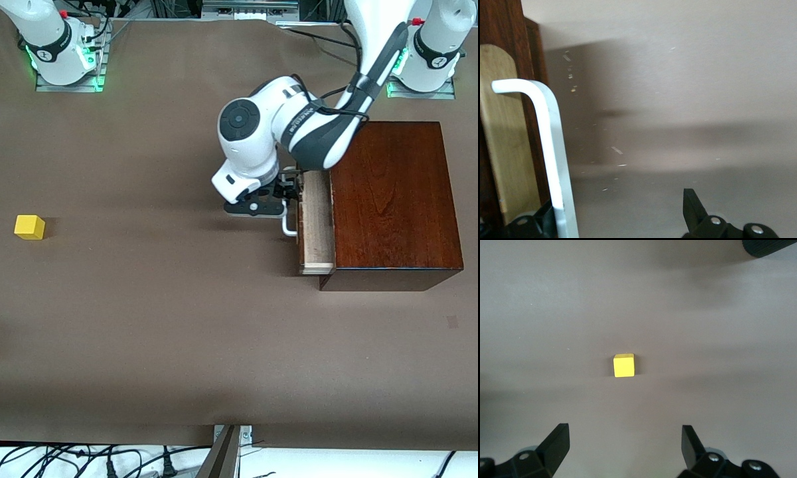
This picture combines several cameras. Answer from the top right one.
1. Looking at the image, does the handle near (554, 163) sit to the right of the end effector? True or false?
false
